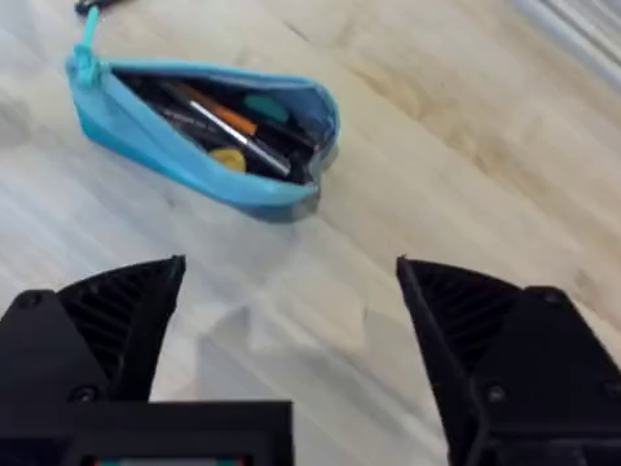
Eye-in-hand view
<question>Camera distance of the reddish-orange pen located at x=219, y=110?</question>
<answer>About 40.5 centimetres.</answer>
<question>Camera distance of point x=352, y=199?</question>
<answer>About 44.6 centimetres.</answer>
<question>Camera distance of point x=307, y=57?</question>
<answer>About 46.6 centimetres.</answer>
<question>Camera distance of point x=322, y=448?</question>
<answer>About 40.6 centimetres.</answer>
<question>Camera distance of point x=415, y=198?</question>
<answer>About 45.4 centimetres.</answer>
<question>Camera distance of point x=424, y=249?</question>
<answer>About 44.6 centimetres.</answer>
